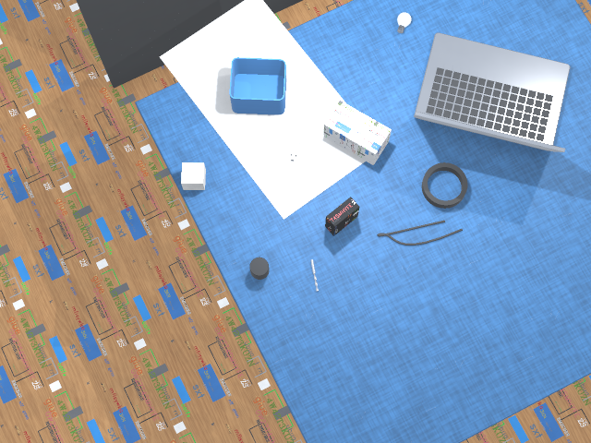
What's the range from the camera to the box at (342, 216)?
228 centimetres

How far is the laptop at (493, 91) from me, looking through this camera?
243 centimetres

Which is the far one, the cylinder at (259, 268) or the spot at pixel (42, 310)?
The spot at pixel (42, 310)

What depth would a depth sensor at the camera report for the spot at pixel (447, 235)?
235 centimetres

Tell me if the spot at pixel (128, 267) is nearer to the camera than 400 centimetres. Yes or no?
Yes

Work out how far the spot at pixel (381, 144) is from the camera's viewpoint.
233 centimetres

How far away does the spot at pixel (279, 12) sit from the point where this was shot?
321 centimetres

